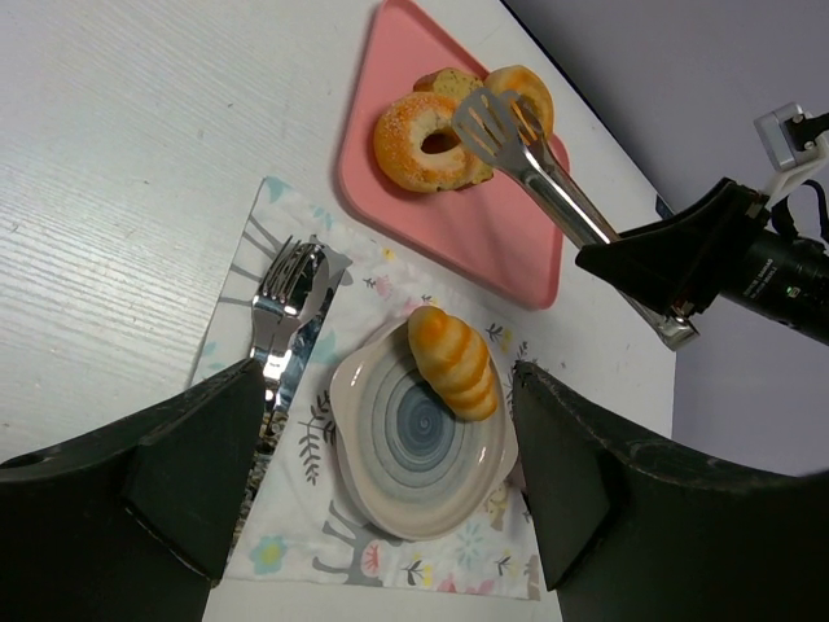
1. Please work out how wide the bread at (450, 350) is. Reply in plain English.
Best guess: 5.8 centimetres.
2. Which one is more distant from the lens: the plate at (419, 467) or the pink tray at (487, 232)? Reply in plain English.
The pink tray, I'd say.
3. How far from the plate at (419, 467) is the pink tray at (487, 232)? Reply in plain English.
Around 24.7 centimetres, point to point.
